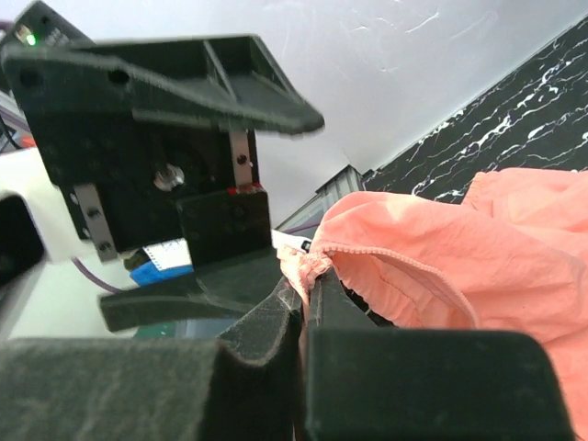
Estimate how far the point at (259,140) lies from the point at (333,33) in the physical scene. Roughly is fine.
9 inches
Estimate how far the point at (20,328) lies from the point at (386,73) in the physical scene. Roughly is fine.
89 inches
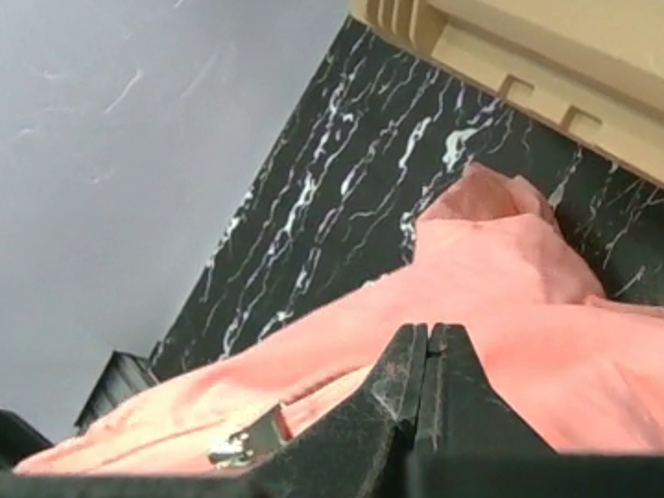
Estimate how far the point at (28,41) lies from the point at (161,367) in the physical scene. Roughly is fine.
14 inches
Estimate how far the point at (342,37) lies from the point at (530,176) in the physical scene. Roughly is fine.
14 inches
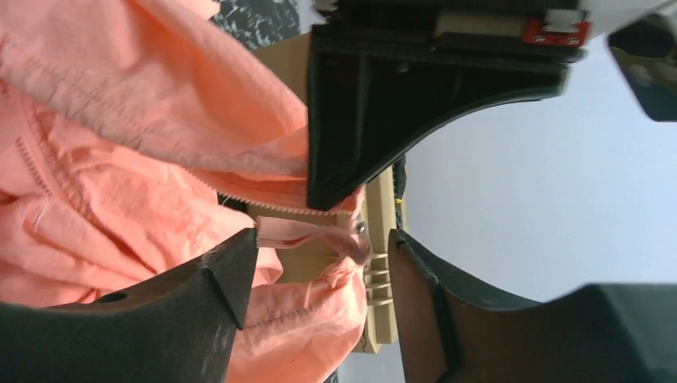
Estimate how far the point at (463,152) lies from the point at (519,220) in the physical scene. Roughly is fine.
7 inches
Estimate how far the point at (124,49) lies from the point at (22,171) in the physical scene. Roughly is fine.
4 inches
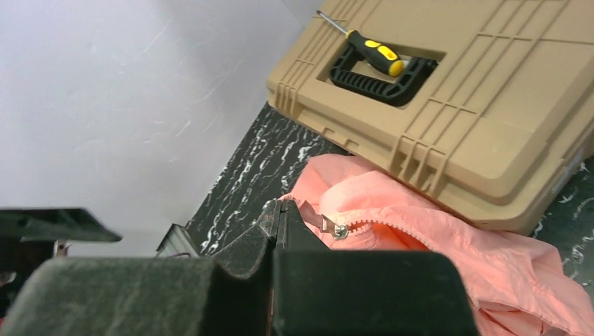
Estimate how far the point at (562,70) lies from the point at (184,173) in the physical scene. Roughly is fine.
34 inches
Estimate how far the point at (70,43) lies from the point at (244,223) in the physical scene. Roughly is fine.
21 inches
